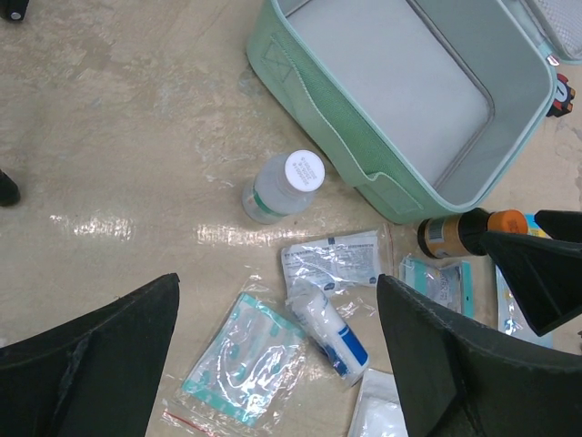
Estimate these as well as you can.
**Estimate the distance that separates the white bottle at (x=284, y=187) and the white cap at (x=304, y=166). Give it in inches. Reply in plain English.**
Straight-line distance, the white bottle at (x=284, y=187) to the white cap at (x=304, y=166): 0.8 inches.

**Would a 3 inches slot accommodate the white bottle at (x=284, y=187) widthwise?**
yep

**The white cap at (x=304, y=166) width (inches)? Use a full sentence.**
From the image, the width of the white cap at (x=304, y=166) is estimated at 1.1 inches.

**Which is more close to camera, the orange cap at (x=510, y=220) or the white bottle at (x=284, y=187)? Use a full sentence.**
Measured from the camera, the closer of the orange cap at (x=510, y=220) and the white bottle at (x=284, y=187) is the white bottle.

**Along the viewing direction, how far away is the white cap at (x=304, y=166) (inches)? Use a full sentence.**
The distance between the lens and the white cap at (x=304, y=166) is 9.2 inches.

